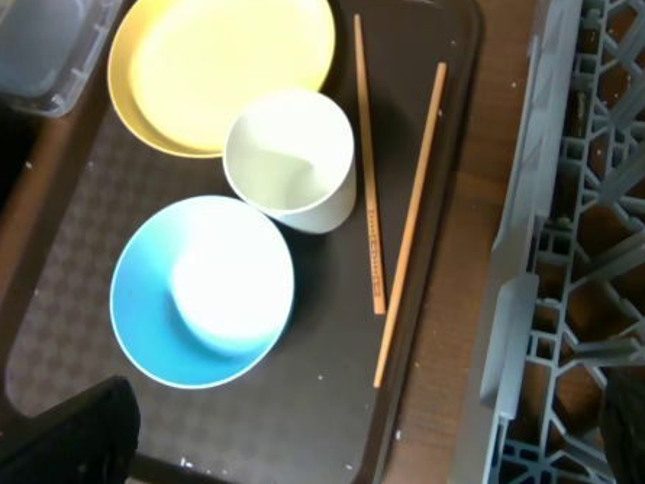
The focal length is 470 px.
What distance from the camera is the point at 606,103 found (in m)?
0.311

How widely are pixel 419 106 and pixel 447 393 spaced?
0.206m

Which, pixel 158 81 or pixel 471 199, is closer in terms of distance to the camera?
pixel 471 199

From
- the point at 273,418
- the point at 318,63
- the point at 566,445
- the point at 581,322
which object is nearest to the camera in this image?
the point at 566,445

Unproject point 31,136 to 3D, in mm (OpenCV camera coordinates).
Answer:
(-241, -87, 409)

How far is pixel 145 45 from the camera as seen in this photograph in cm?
40.3

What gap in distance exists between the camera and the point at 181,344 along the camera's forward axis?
0.330m

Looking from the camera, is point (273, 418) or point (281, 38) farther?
point (281, 38)

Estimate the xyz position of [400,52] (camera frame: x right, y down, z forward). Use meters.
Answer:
(0.062, -0.148, 0.363)

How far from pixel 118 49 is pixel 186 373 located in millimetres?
267

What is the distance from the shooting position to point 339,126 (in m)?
0.283

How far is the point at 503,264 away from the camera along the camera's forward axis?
0.821 feet

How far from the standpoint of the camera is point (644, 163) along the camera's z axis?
237mm

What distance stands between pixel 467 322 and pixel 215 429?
0.183 m

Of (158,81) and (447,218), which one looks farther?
(158,81)

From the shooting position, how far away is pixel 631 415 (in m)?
0.080

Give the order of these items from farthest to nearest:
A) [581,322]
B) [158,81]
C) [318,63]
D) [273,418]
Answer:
[158,81], [318,63], [273,418], [581,322]

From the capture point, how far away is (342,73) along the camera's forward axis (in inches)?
14.47

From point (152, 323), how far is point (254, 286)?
7.1cm

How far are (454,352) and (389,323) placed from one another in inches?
1.83

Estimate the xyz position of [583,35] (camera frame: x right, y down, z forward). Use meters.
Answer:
(0.188, -0.149, 0.324)

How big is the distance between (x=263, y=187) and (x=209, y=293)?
88 mm

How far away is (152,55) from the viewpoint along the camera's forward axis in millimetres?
403
